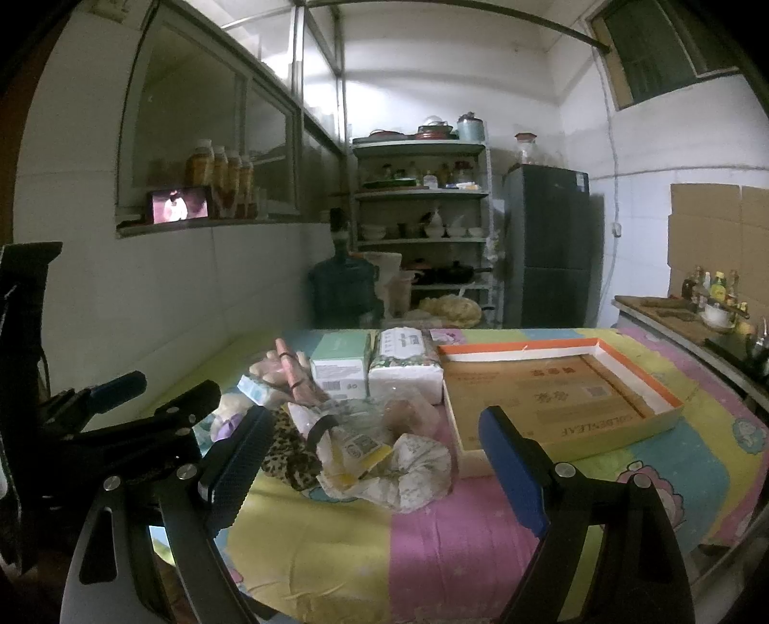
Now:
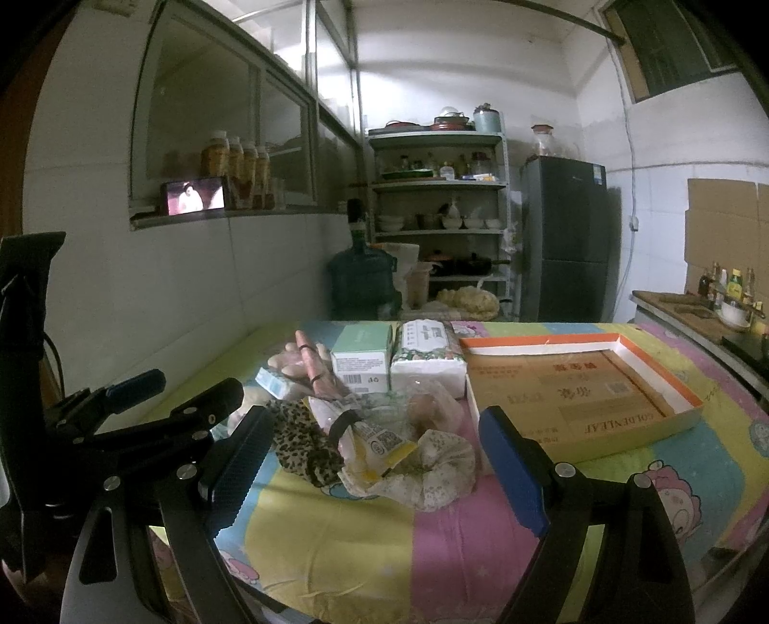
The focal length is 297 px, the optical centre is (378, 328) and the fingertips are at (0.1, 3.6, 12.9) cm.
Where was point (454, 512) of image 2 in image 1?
[430, 513]
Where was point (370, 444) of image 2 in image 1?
[346, 448]
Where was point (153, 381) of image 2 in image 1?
[135, 383]
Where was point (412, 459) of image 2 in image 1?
[388, 462]
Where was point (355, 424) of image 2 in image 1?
[332, 428]
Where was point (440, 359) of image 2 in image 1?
[417, 365]
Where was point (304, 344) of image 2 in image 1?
[284, 352]
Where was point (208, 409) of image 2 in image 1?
[189, 409]
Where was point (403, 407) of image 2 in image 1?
[379, 412]
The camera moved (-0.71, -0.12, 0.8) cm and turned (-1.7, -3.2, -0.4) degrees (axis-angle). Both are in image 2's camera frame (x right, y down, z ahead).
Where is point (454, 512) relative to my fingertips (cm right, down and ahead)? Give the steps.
Match in image 1: (430, 513)
Lens distortion: too large to triangulate
Depth ≈ 19.2 cm
Right of the camera ≈ 5.9 cm
Down from the camera ≈ 14.3 cm
From the fingertips = (right, down, depth) - fingertips = (5.9, 14.3, 19.2) - (0.1, 3.6, 12.9) = (5.8, 10.7, 6.3) cm
Between the fingers? no
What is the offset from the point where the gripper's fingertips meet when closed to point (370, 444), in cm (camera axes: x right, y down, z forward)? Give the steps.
Match in image 1: (346, 448)
Lens distortion: small
Corrected for the turn = (346, 448) rotated by (1.7, 3.2, 0.4) degrees = (362, 437)
Disparity in x = 362 - 370 = -8 px, too small to triangulate
Depth ≈ 21.8 cm
Right of the camera ≈ -0.6 cm
Down from the camera ≈ 9.1 cm
From the fingertips = (right, down, depth) - fingertips = (-0.6, 9.1, 21.8) - (0.1, 3.6, 12.9) = (-0.7, 5.5, 8.9) cm
Between the fingers? no
